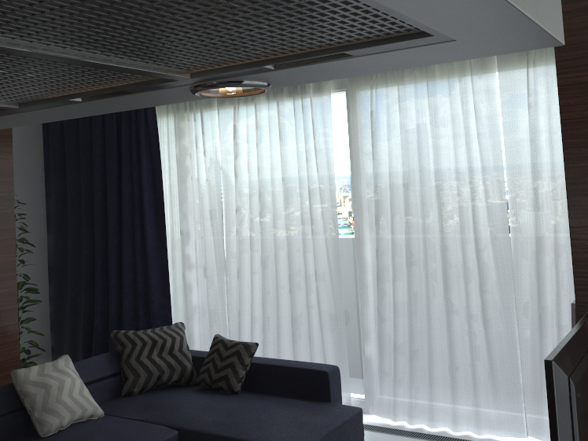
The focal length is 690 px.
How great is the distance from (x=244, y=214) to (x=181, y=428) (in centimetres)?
201

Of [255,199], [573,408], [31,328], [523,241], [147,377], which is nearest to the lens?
[573,408]

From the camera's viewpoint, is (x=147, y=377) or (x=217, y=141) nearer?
(x=147, y=377)

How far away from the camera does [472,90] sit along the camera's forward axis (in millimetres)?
4745

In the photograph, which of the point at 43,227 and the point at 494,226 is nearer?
the point at 494,226

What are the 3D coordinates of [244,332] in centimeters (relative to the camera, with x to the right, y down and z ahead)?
(-42, 93, 596)

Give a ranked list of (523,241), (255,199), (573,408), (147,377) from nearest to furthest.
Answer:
(573,408)
(523,241)
(147,377)
(255,199)

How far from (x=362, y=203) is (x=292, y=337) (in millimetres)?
1253

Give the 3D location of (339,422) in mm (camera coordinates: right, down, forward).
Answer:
(276, 1225, 4427)

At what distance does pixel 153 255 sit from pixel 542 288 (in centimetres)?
335

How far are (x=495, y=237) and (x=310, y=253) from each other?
4.87ft

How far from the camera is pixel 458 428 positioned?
5009mm

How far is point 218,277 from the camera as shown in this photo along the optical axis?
6.07 meters

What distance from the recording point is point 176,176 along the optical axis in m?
6.29

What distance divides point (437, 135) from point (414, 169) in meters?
0.31

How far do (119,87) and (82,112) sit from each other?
113 millimetres

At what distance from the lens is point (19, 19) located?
0.86 feet

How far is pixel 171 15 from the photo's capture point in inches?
10.7

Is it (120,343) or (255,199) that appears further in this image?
(255,199)

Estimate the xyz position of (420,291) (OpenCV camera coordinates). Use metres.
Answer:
(0.90, 0.50, 5.12)

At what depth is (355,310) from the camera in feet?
18.2

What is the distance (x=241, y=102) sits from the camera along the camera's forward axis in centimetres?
584

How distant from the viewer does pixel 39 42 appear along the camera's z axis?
303mm
